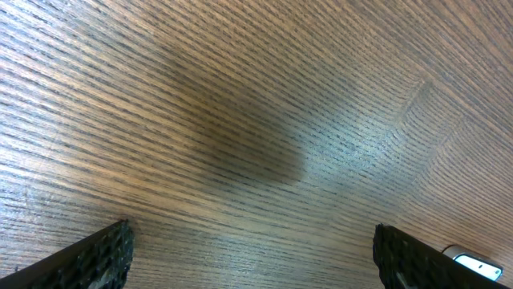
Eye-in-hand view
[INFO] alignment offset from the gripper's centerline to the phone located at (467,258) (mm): right: 144, down: 73
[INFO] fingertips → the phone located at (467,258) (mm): 170
